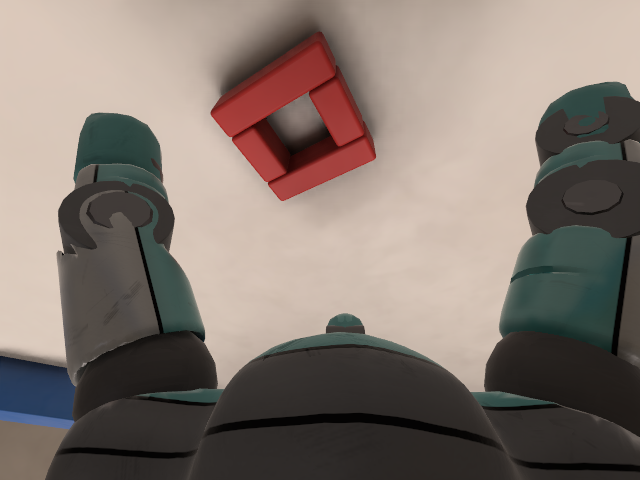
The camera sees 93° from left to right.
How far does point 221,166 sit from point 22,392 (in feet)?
1.483

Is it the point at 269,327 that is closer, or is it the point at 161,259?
the point at 161,259

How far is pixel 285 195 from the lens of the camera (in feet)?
0.569

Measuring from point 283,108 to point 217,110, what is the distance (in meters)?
0.035

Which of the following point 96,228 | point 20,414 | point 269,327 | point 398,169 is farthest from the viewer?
point 20,414

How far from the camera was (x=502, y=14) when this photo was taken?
0.418 ft

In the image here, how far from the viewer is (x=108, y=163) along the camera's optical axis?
0.081m

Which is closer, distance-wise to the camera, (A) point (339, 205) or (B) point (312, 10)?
(B) point (312, 10)

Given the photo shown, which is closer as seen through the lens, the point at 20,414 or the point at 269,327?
the point at 269,327

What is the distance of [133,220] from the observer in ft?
0.230

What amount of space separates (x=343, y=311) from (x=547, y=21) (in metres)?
0.244

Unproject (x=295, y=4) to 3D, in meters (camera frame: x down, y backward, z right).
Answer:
(-0.099, -0.127, -0.010)

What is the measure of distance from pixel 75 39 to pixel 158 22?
4.2 cm

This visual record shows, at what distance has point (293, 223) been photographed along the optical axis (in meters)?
0.216

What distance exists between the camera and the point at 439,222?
21.0cm

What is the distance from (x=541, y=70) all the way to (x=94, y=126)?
182 mm

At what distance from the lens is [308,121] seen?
6.41 inches

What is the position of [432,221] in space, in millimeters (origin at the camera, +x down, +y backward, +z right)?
(-13, -210, 77)

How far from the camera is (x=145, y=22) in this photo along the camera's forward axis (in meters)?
0.134

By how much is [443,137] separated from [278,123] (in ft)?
0.296

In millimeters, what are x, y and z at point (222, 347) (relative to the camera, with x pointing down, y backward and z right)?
(128, -362, -116)

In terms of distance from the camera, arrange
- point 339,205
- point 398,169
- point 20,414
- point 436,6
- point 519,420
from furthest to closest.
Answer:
point 20,414
point 339,205
point 398,169
point 436,6
point 519,420

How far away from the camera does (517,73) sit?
143 millimetres
